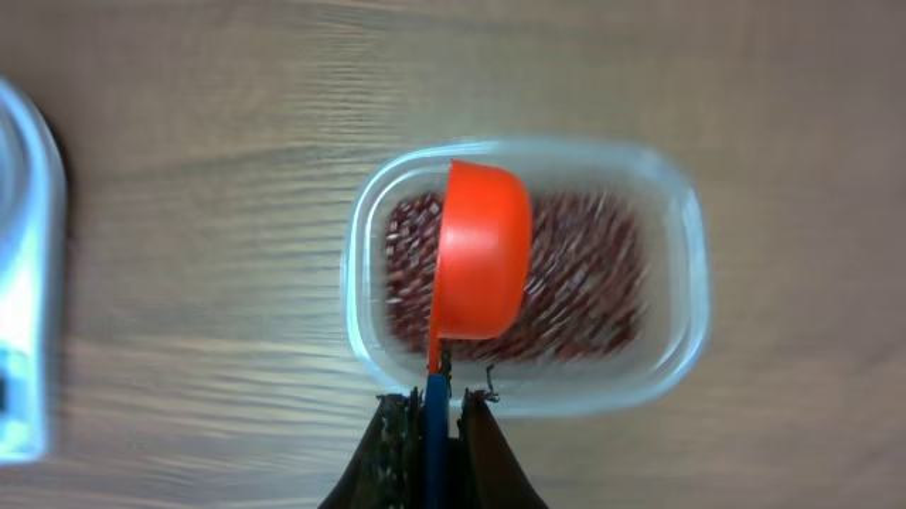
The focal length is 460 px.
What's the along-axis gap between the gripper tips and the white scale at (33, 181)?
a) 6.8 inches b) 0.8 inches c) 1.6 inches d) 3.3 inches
a)
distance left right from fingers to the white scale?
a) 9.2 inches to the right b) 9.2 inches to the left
b)
